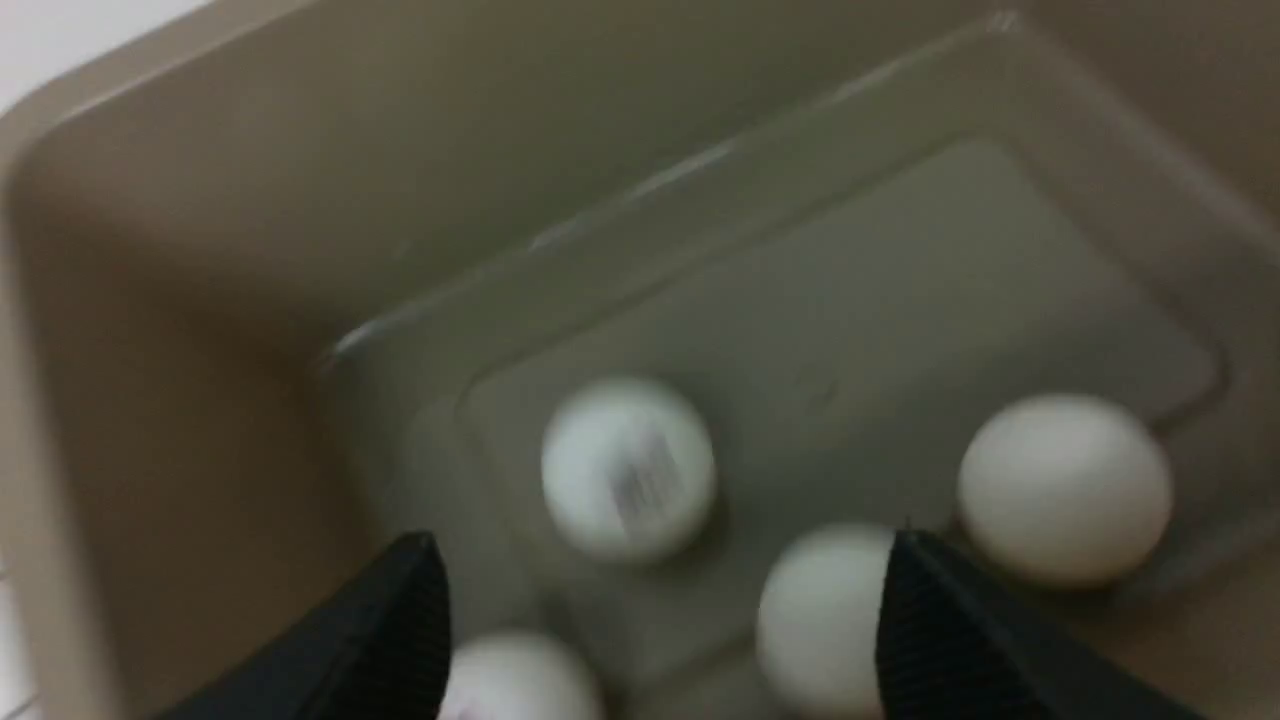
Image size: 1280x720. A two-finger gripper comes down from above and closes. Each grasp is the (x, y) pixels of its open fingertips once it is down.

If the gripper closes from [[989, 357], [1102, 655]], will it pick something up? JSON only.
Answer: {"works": true}

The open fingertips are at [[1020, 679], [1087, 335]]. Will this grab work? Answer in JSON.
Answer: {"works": true}

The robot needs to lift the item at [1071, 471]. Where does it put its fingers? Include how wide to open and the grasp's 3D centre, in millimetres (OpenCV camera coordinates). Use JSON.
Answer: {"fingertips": [[933, 409], [1196, 592]], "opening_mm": 62, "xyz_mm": [88, 26, 193]}

